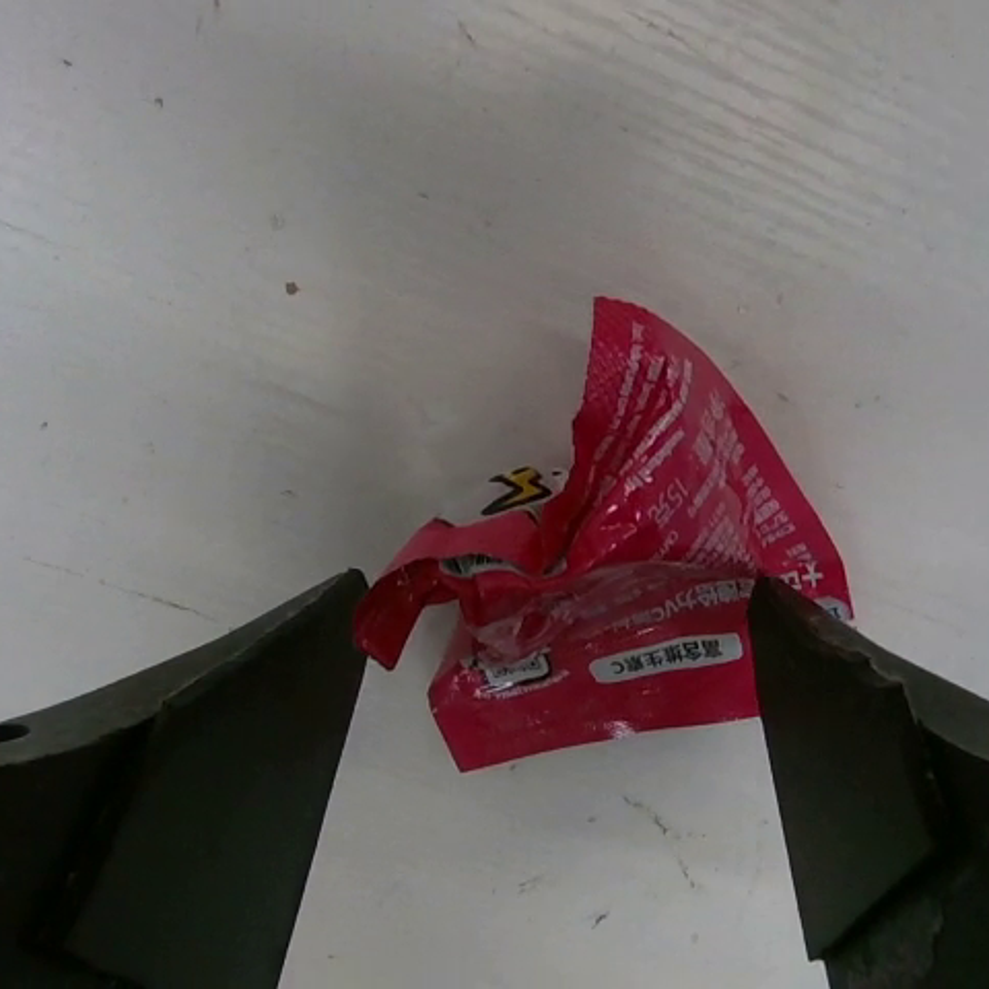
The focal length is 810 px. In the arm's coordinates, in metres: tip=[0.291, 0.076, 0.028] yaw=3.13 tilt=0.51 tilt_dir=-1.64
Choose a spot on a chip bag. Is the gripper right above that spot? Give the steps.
Chip bag: at (602, 575)
Spot straight below the gripper: (557, 596)
Gap right in the image ≈ 0.007 m
Gap up in the image ≈ 0.017 m
Image right, in the arm's axes = (cos(yaw), sin(yaw)) = (cos(3.13), sin(3.13)) = (-1.000, 0.012)
Image up, in the arm's axes = (-sin(yaw), cos(yaw)) = (-0.012, -1.000)
Move = gap right × image right + gap up × image up = 0.007 × (-1.000, 0.012) + 0.017 × (-0.012, -1.000) = (-0.007, -0.017) m
Target = tip + move = (0.291, 0.076) + (-0.007, -0.017) = (0.284, 0.059) m
Length of the move = √((-0.007)² + (-0.017)²) = 0.018 m
Lined up (within 0.02 m)? 0.018 < 0.02, so yes
